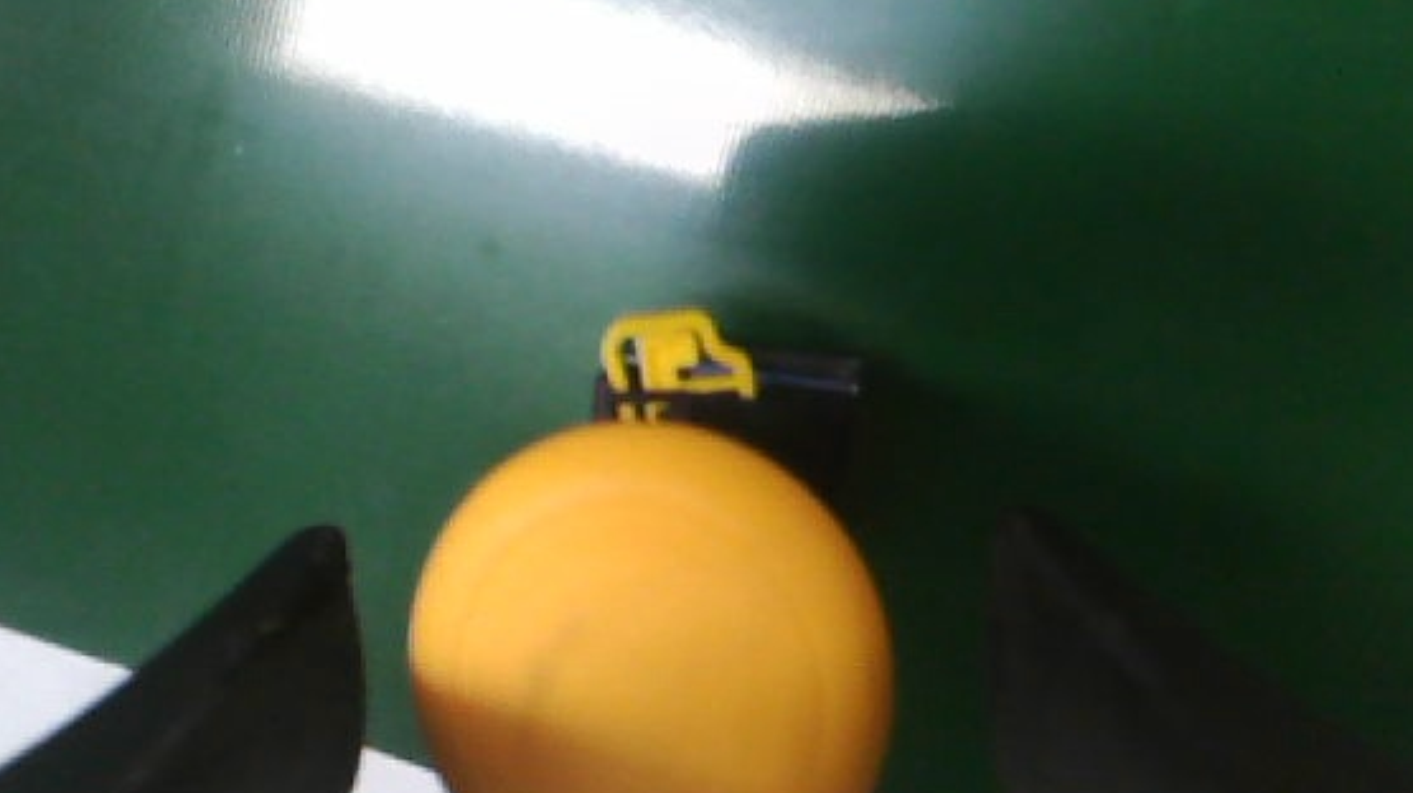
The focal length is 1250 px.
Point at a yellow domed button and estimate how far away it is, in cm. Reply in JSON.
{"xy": [651, 644], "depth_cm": 9.9}
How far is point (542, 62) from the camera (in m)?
0.169
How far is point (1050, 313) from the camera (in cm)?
16.0
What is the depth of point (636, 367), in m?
0.156
